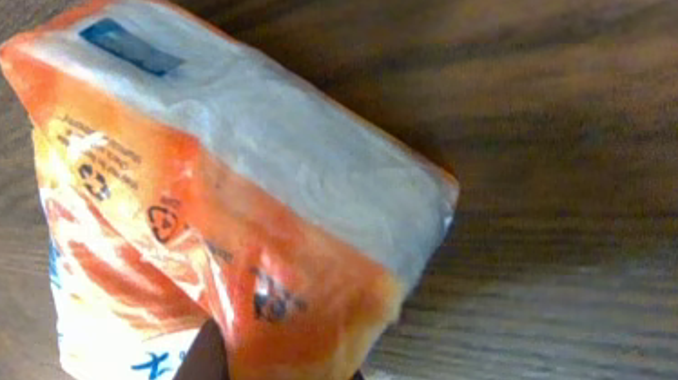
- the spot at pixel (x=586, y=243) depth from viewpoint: 6.7 centimeters.
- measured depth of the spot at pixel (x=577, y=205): 6.6 centimeters.
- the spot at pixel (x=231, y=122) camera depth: 6.9 centimeters.
